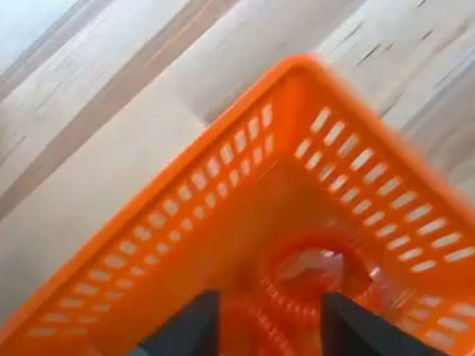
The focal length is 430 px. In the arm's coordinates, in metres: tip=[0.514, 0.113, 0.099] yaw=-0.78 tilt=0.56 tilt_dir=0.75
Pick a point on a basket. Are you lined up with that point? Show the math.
Basket: pixel (298, 164)
Going straight down, the gripper lands at: (261, 320)
Error right in the image ≈ 0.017 m
Error up in the image ≈ 0.066 m
Image right, in the arm's axes = (cos(yaw), sin(yaw)) = (cos(-0.78), sin(-0.78)) = (0.711, -0.703)
Image up, in the arm's axes = (-sin(yaw), cos(yaw)) = (0.703, 0.711)
Move = error right × image right + error up × image up = 0.017 × (0.711, -0.703) + 0.066 × (0.703, 0.711) = (0.058, 0.035) m
New position = tip + move = (0.514, 0.113) + (0.058, 0.035) = (0.572, 0.148) m
Distance to move = √(0.058² + 0.035²) = 0.068 m
Lined up (within 0.02 m)? 0.068 ≥ 0.02, so no
